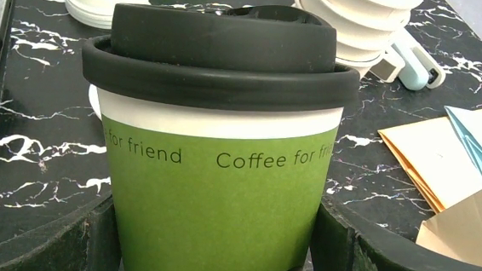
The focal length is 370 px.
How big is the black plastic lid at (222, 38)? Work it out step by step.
Physical span ~ 6.1 cm
Edges: (111, 37), (335, 40)
Span in the image = sqrt((335 - 111)**2 + (40 - 37)**2) = 224 px
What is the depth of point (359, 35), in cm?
37.5
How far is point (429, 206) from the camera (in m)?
0.37
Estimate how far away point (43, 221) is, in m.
0.27
